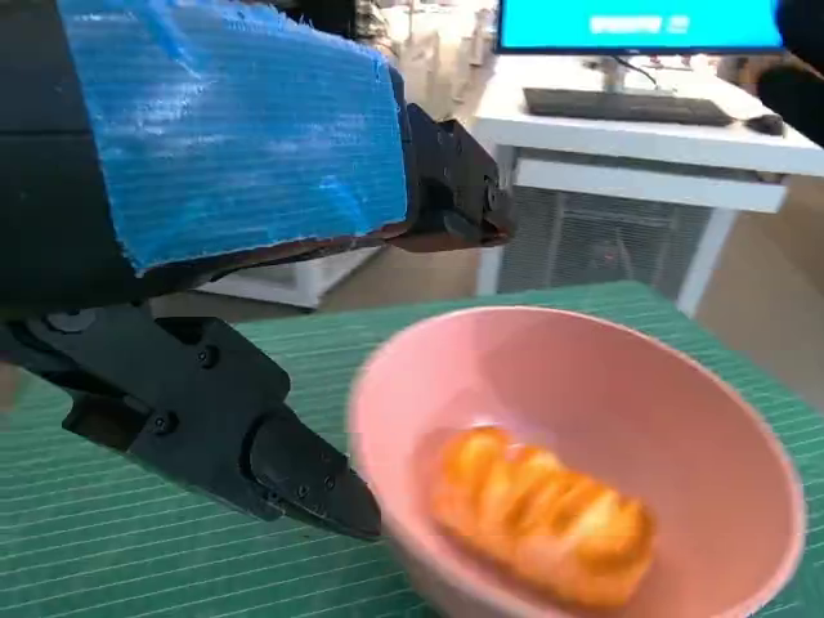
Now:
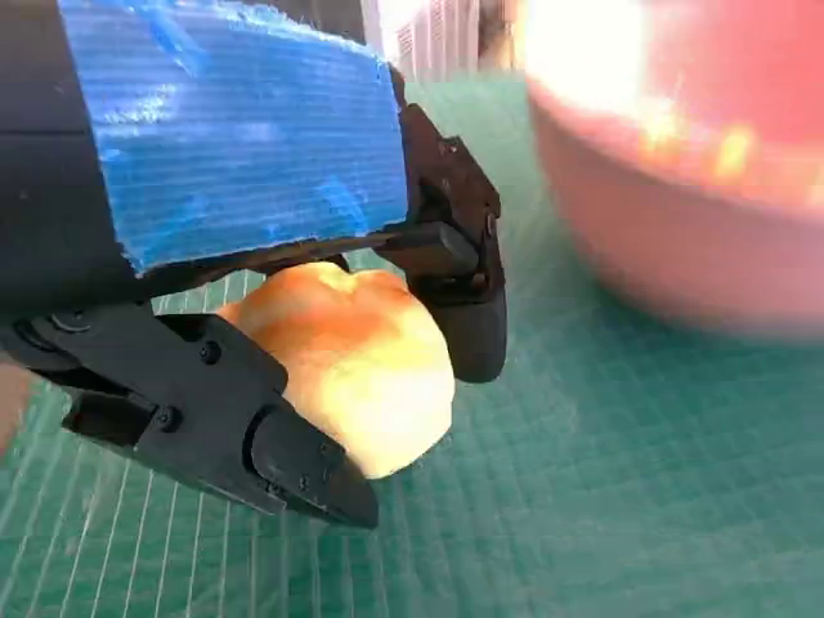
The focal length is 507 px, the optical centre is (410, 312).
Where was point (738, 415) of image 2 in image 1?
out of view
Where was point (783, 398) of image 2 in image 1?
out of view
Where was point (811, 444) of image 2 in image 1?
out of view
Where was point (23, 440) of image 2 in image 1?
out of view
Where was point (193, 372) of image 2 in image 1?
on the gripper
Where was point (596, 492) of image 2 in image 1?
out of view
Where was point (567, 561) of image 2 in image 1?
out of view
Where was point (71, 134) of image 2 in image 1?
on the gripper
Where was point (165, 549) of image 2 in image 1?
out of view
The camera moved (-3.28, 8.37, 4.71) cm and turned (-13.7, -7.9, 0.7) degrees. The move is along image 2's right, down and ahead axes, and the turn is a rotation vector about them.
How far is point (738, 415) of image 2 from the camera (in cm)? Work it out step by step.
In image 1: out of view, so can't triangulate
Estimated depth ≈ 18.5 cm
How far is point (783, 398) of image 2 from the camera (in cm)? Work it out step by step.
In image 1: out of view, so can't triangulate
Estimated depth ≈ 18.9 cm
